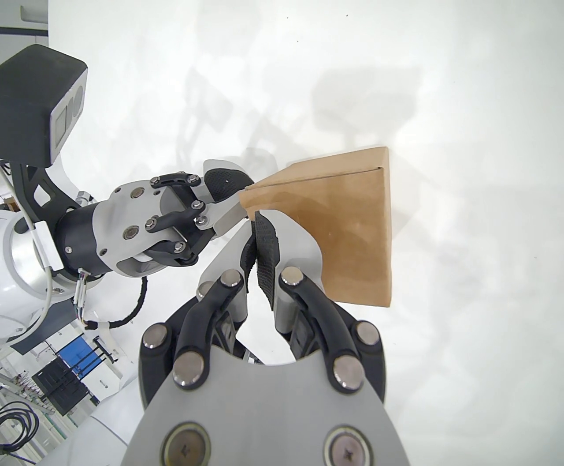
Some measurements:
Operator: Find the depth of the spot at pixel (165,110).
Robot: 24 centimetres.
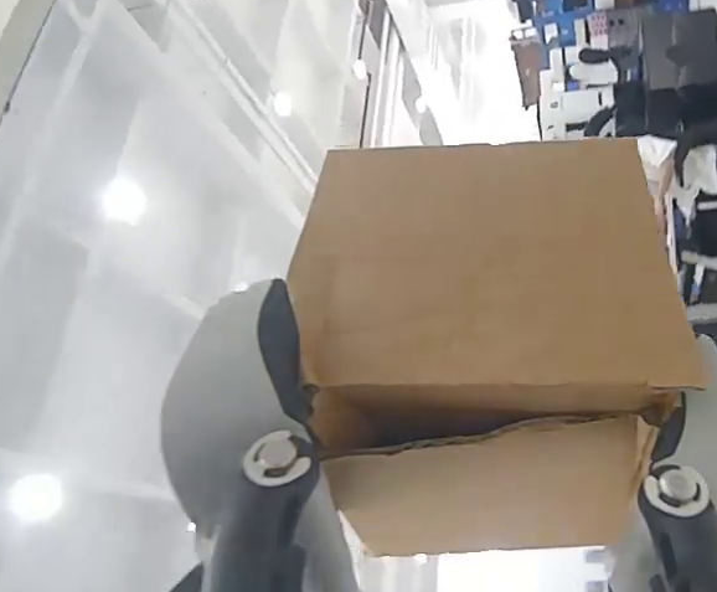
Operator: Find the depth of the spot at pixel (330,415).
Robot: 11 centimetres.
